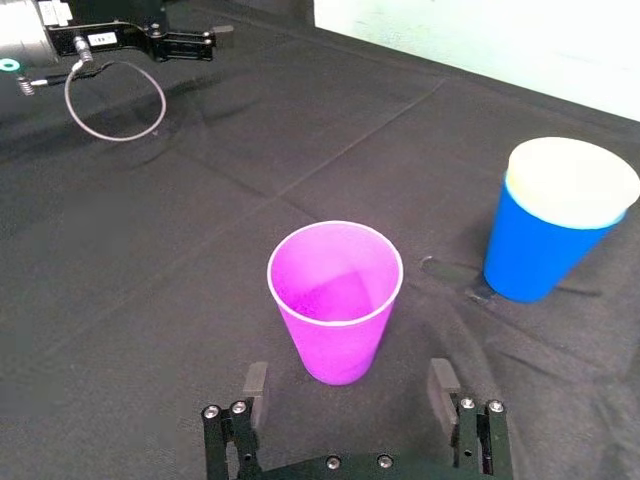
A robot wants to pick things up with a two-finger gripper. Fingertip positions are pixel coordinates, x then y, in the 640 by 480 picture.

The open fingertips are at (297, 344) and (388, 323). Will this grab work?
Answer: No

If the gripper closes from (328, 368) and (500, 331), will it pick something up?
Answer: No

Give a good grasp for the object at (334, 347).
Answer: [[254, 306], [417, 303]]

